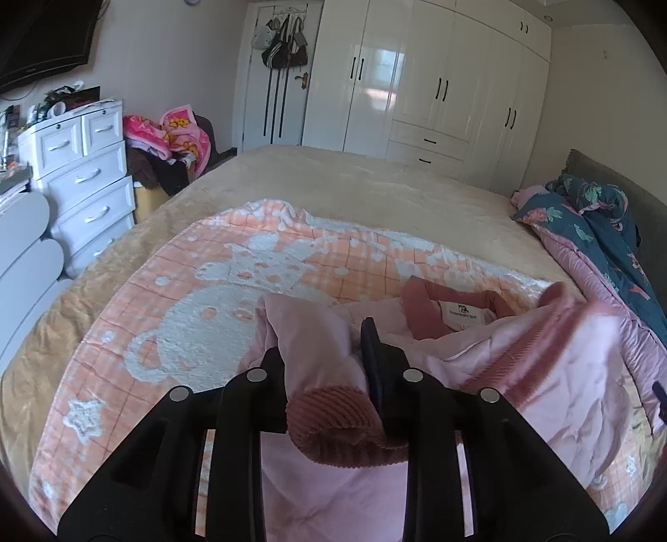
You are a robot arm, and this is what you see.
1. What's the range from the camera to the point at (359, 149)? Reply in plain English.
Measured from the camera, the point at (359, 149) is 223 cm away.
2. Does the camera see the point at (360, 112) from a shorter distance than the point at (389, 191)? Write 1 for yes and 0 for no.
0
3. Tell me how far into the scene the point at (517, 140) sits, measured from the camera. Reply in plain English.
Seen from the camera, the point at (517, 140) lies at a depth of 190 cm.
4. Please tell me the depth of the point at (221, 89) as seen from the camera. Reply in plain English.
Looking through the camera, the point at (221, 89) is about 209 cm away.
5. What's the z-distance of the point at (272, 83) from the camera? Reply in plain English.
From where the picture was taken, the point at (272, 83) is about 230 cm away.
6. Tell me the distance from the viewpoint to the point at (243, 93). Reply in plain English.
From the viewpoint of this photo, the point at (243, 93) is 239 cm away.
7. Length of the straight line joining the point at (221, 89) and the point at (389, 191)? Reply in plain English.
Measured point to point, the point at (221, 89) and the point at (389, 191) are 246 cm apart.
